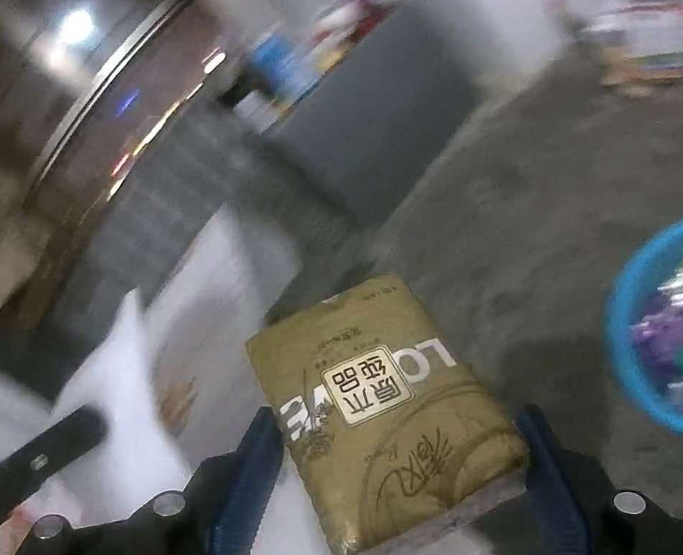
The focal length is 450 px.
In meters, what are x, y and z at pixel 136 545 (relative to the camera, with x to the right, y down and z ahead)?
(-0.040, 0.048, 0.065)

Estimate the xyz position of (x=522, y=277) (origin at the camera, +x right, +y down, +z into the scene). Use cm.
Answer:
(35.0, -0.3, 81.8)

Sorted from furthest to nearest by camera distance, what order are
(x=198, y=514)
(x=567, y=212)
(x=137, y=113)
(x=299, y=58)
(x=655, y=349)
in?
(x=137, y=113)
(x=299, y=58)
(x=567, y=212)
(x=655, y=349)
(x=198, y=514)

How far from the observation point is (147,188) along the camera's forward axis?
2463 mm

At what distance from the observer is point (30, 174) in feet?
7.078

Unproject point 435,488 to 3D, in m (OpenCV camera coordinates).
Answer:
(0.021, 0.050, 0.095)

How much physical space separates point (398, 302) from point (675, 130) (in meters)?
0.943

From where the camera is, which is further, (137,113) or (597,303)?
(137,113)

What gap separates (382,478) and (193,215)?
2.698 m

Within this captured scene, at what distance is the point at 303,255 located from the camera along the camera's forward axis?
149.7cm

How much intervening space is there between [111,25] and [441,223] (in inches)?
91.47

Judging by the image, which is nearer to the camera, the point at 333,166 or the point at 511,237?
the point at 511,237

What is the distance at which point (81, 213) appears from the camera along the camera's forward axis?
2373 mm

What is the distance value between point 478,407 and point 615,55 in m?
1.179

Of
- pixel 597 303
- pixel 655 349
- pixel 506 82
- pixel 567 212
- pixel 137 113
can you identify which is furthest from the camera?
pixel 137 113

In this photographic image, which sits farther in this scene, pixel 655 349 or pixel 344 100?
pixel 344 100

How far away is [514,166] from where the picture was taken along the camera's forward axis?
1006mm

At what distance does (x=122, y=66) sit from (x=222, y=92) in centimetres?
84.1

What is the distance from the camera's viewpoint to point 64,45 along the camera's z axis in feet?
6.571

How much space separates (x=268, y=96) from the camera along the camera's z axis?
3.690ft

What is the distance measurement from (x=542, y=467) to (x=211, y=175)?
2.666 meters

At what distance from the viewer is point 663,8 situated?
0.746m

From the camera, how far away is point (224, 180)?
101.30 inches
